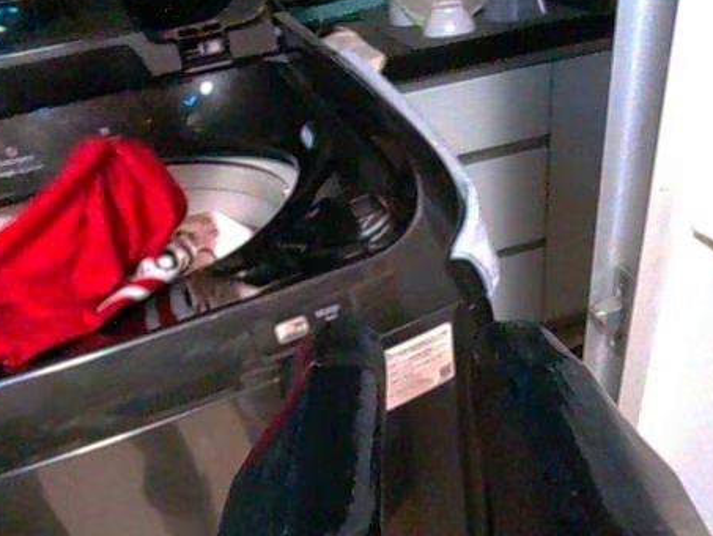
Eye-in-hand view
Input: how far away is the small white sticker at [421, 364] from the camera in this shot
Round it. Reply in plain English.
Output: 15 inches from the camera.
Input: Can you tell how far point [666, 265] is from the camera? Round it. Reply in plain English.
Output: Looks like 12 inches.
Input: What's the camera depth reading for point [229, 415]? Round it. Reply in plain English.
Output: Depth: 13 inches.
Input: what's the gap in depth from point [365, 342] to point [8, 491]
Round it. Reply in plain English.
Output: It's 10 inches farther away.
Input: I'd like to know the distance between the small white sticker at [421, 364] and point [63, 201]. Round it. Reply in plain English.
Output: It's about 9 inches.
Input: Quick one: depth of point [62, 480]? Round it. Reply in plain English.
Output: Depth: 13 inches.
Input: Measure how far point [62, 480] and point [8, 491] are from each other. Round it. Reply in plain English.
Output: Around 1 inch.
